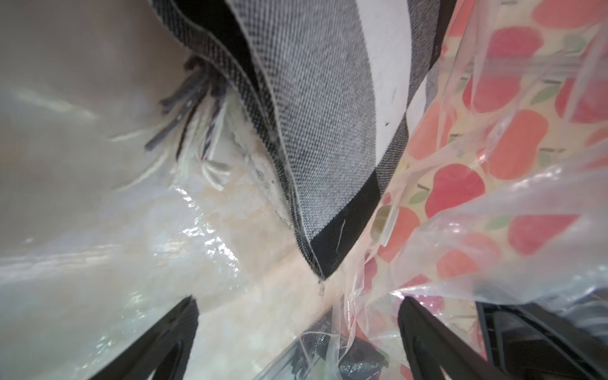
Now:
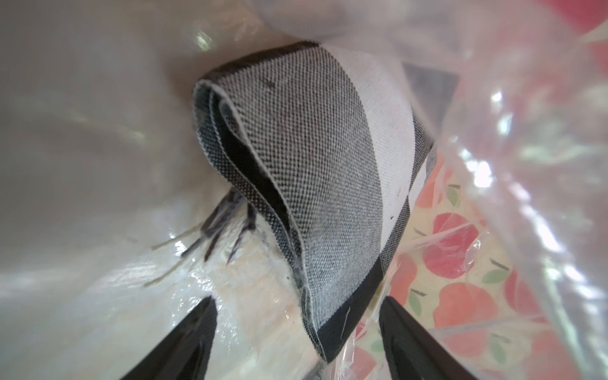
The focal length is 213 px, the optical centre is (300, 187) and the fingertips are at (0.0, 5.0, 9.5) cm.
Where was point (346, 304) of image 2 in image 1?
[340, 216]
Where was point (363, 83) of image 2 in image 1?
out of view
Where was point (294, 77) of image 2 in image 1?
out of view
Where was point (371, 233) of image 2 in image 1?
[362, 129]
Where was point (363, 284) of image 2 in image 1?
[358, 196]
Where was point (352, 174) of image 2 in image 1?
[333, 34]
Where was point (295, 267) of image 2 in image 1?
[272, 146]
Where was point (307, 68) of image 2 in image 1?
out of view
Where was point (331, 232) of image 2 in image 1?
[311, 101]
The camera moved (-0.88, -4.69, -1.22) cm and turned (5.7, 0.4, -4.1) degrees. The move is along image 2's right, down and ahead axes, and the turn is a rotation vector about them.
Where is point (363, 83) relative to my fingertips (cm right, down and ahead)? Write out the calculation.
Same point in image 1: out of view, so can't triangulate
Depth by eye: about 11.9 cm
Right of the camera: about 3.5 cm
Down from the camera: about -5.4 cm
Offset = (right, down, depth) - fingertips = (3.5, -5.4, 11.9) - (0.0, 5.0, 9.5) = (3.5, -10.4, 2.4) cm
If I closed now, would that point be between the fingertips? no
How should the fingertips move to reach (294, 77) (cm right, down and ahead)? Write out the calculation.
Same point in image 1: out of view, so can't triangulate
Depth by eye: about 9.4 cm
Right of the camera: about -0.3 cm
Down from the camera: about -4.5 cm
Offset = (right, down, depth) - fingertips = (-0.3, -4.5, 9.4) - (0.0, 5.0, 9.5) = (-0.3, -9.5, -0.1) cm
If I closed now, would that point be between the fingertips? no
